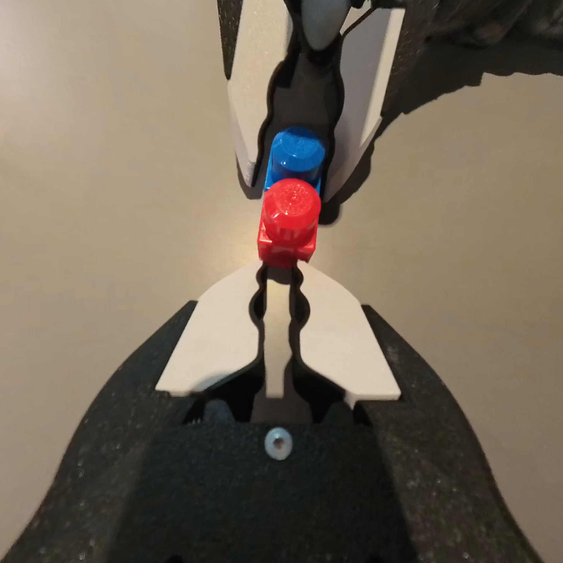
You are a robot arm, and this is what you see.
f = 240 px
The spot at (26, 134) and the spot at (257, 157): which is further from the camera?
spot at (26, 134)

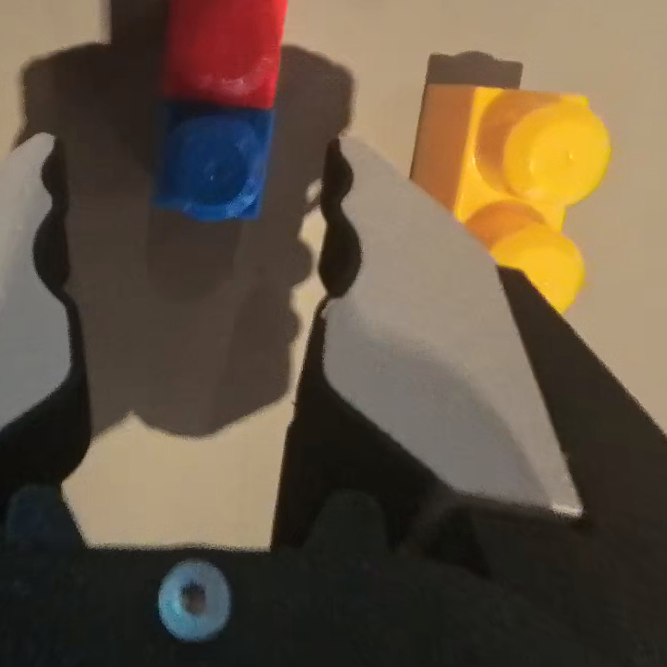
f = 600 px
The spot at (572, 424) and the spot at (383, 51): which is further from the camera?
spot at (383, 51)

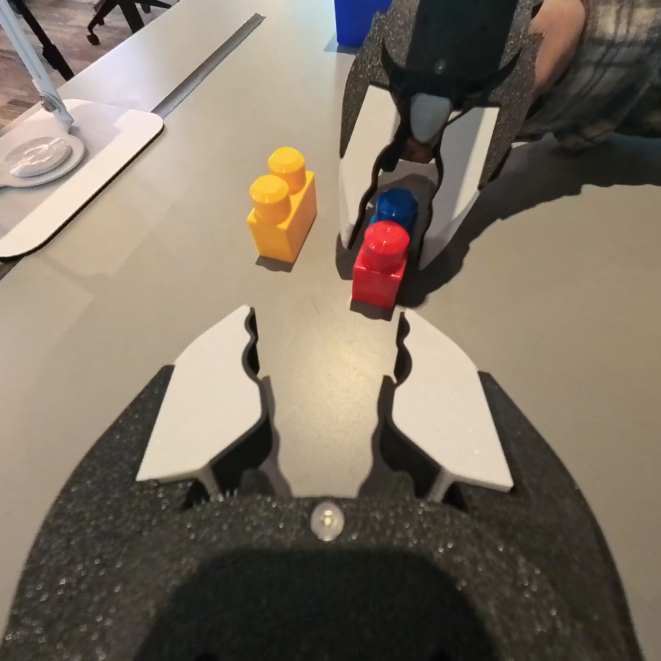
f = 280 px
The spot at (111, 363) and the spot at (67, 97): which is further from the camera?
spot at (67, 97)

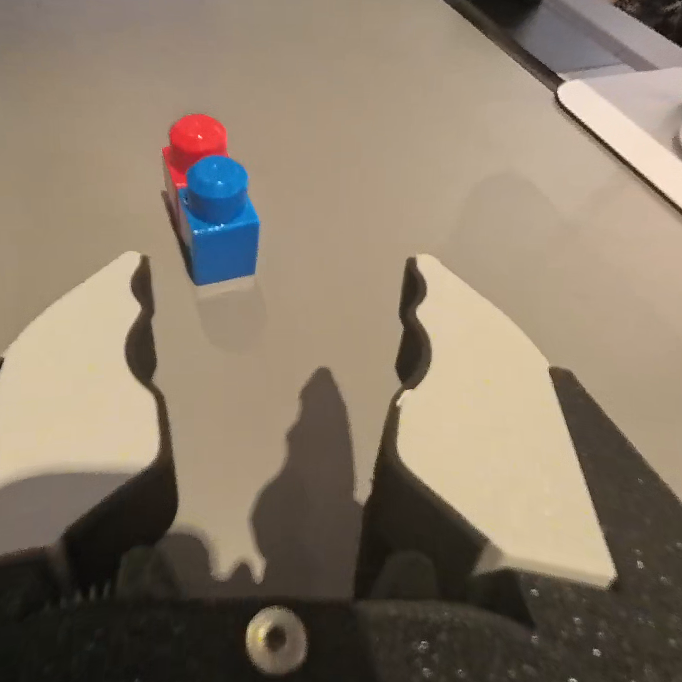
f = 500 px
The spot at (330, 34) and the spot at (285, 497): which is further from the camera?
spot at (330, 34)

